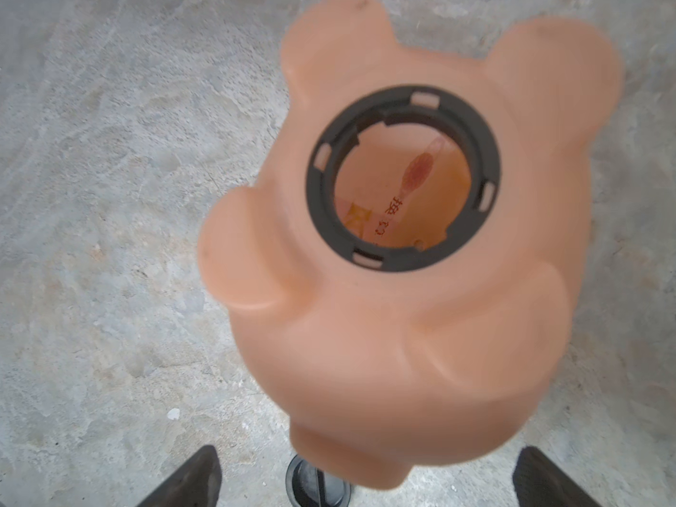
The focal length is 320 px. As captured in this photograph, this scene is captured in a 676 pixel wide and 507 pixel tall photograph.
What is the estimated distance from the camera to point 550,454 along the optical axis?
13.5 cm

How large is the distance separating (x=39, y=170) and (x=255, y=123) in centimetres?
17.1

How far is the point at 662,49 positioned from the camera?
0.14 metres

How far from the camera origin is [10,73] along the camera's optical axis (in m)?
0.27

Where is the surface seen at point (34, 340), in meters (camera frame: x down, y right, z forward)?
(0.057, -0.210, 0.241)

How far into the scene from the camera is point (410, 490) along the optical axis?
152mm

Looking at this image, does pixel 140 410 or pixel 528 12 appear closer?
pixel 528 12

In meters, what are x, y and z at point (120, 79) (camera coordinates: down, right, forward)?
(-0.109, -0.145, 0.240)

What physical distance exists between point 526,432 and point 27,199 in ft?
1.15

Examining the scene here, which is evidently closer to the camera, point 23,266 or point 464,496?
point 464,496

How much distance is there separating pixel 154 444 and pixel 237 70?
22.0 cm

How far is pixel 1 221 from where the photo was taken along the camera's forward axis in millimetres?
262

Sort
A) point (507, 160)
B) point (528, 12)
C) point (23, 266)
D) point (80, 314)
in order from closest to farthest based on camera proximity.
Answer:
point (507, 160) < point (528, 12) < point (80, 314) < point (23, 266)

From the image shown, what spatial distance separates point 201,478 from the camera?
0.08 m

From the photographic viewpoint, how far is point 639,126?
0.14 m

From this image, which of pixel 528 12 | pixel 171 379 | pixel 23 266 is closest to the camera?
pixel 528 12

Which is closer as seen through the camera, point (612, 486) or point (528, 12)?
point (612, 486)

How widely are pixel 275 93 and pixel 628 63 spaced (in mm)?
180

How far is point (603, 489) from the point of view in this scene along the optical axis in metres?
0.13

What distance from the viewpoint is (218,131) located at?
0.21 metres

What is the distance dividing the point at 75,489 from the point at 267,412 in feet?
0.49

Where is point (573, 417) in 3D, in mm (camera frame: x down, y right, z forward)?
(70, 108, 134)

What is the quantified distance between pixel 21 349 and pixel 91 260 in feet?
0.27
